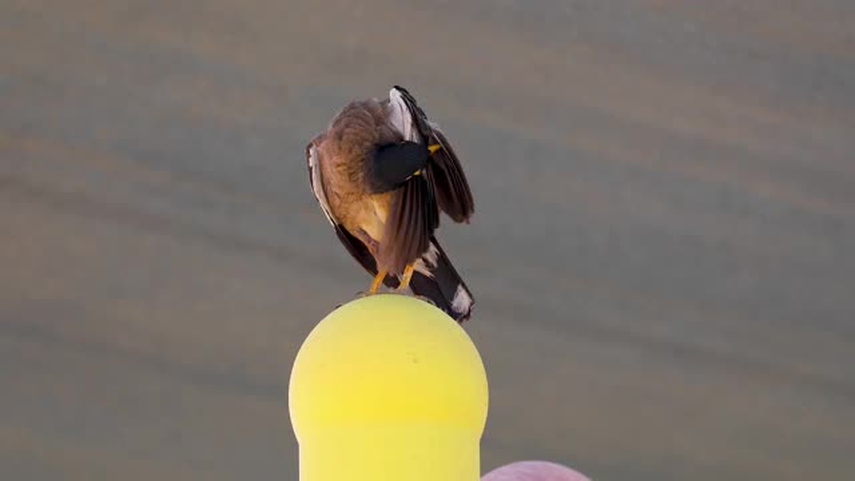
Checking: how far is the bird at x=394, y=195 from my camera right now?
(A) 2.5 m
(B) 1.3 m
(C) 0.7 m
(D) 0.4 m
B
